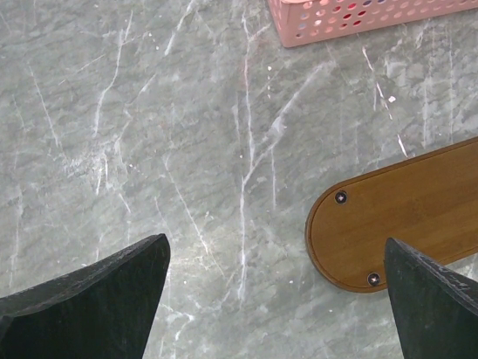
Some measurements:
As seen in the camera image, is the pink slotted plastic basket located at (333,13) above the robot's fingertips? yes
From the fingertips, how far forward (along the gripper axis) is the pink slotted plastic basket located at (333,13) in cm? 26.1
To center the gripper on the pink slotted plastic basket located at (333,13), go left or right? right
